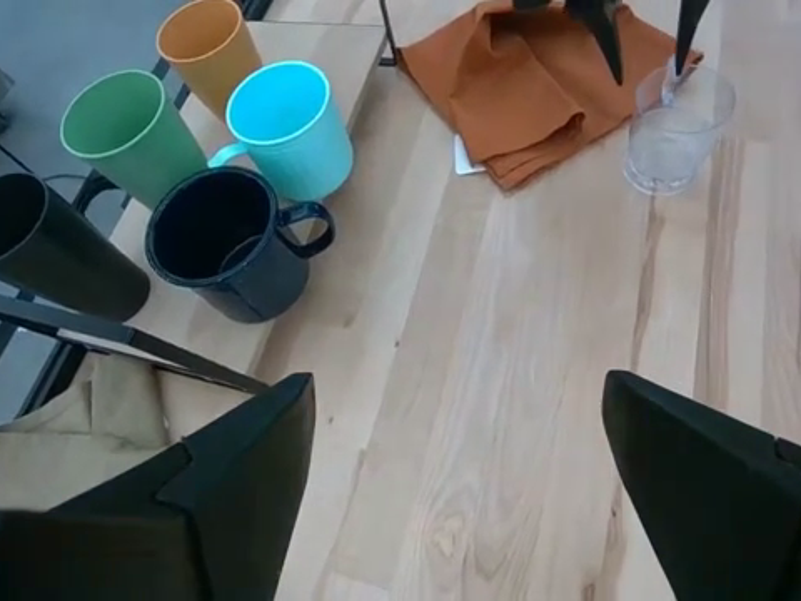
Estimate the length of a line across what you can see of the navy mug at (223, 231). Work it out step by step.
Physical size ≈ 12.2 cm
Edge pixels: (166, 197), (306, 280)
Apparent size = √((306 − 166)² + (280 − 197)²) = 163 px
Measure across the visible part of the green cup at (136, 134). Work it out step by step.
Physical size ≈ 7.3 cm
Edge pixels: (94, 166), (174, 106)
Apparent size = √((174 − 94)² + (166 − 106)²) = 100 px
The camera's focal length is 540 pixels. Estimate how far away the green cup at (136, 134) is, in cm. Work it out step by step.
Distance from the camera = focal length × physical size / apparent size = 540 × 7.3 / 100 = 39.4 cm
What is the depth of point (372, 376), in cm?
46.0
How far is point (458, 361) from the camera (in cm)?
45.3
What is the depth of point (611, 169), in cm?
50.6
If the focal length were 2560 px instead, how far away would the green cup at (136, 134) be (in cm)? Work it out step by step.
Distance from the camera = focal length × physical size / apparent size = 2560 × 7.3 / 100 = 186.9 cm
